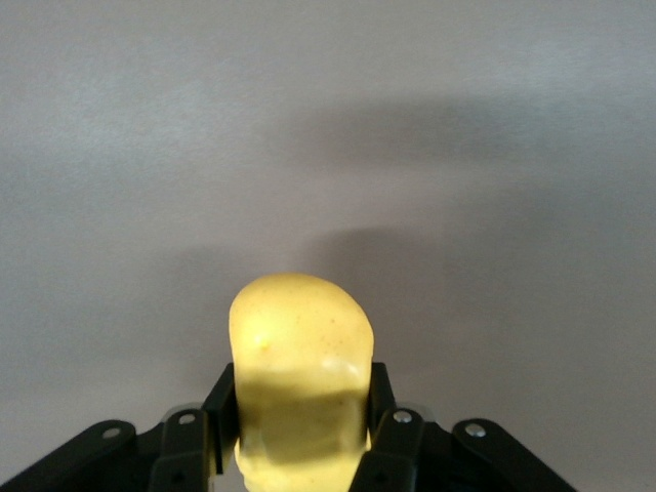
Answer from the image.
[request] How much more remote from the camera is the point at (82, 418) than the point at (416, 125)? (Unit: cm)
[reply] 4.6 cm
